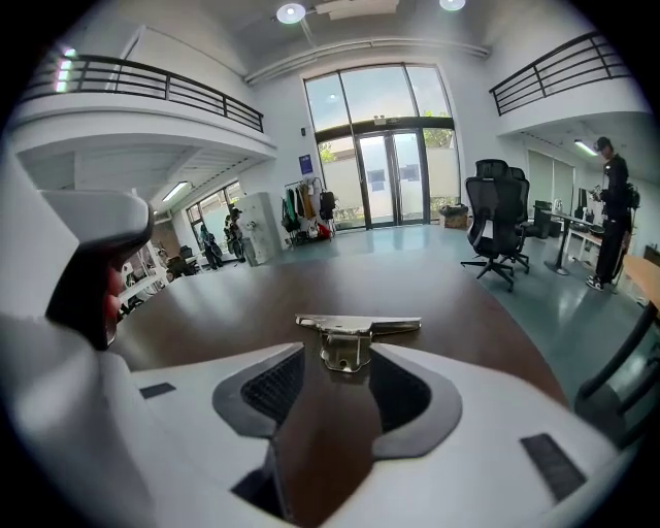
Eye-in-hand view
camera range to the spot at pixel (304, 195): 3.39 m
the spot at pixel (331, 161) camera depth: 3.53 m
the spot at pixel (357, 143) range from camera: 3.22 m
the spot at pixel (307, 208) depth from viewpoint: 3.45 m
the spot at pixel (384, 205) depth estimate: 3.81 m
the spot at pixel (357, 143) to the spot at pixel (304, 195) dist: 1.87 m
distance camera to the spot at pixel (274, 136): 3.15 m
depth at the spot at pixel (275, 174): 3.57 m
